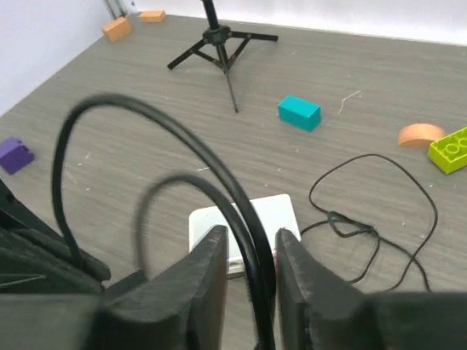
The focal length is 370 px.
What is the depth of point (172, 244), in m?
0.395
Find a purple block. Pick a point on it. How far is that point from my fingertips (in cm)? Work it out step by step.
Where the fingertips would meet: at (250, 237), depth ≈ 14.9 cm
Purple block: at (12, 154), depth ≈ 50.9 cm
Forward = object depth - fingertip depth = 50.9 - 14.9 = 36.0 cm
Right of the fingertips ≈ -33.9 cm
Down from the fingertips ≈ -7.1 cm
Straight-line distance = sqrt(forward^2 + right^2 + down^2) = sqrt(36.0^2 + (-33.9)^2 + (-7.1)^2) = 50.0 cm
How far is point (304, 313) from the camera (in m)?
0.070
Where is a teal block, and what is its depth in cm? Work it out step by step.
Pixel: (299, 112)
Opposite edges: (278, 104), (320, 121)
Size in the image = sqrt((320 - 278)^2 + (121 - 104)^2) = 45 px
Real size ≈ 5.8 cm
Distance from the camera = focal length * real size / size in the image = 370 * 5.8 / 45 = 47.7 cm
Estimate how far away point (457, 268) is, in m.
0.324
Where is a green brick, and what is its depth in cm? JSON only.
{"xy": [464, 146], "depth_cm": 37.9}
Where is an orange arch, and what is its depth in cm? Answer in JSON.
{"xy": [421, 134], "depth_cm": 40.9}
